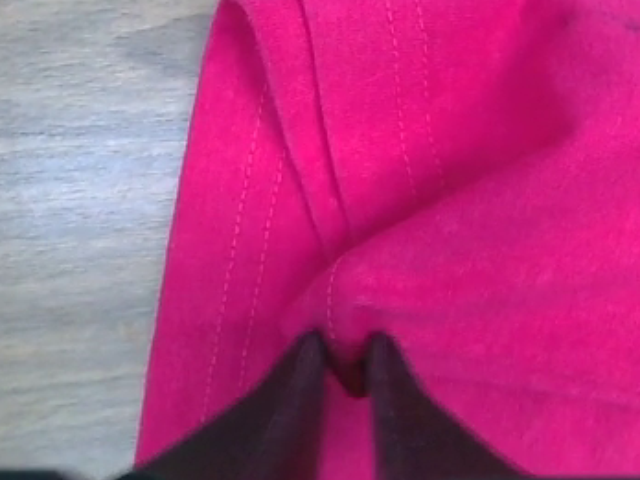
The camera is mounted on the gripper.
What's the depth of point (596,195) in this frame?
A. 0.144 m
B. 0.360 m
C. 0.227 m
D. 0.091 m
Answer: A
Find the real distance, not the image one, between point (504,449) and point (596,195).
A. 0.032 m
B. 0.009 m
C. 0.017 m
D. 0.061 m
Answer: D
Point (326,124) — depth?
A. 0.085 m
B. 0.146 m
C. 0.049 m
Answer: B
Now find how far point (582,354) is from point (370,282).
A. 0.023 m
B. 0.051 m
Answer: B
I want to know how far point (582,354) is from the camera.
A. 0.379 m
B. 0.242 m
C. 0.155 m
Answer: C
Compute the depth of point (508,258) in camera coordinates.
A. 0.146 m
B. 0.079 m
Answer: A
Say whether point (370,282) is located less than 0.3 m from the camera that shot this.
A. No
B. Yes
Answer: B
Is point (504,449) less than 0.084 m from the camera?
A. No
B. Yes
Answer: A
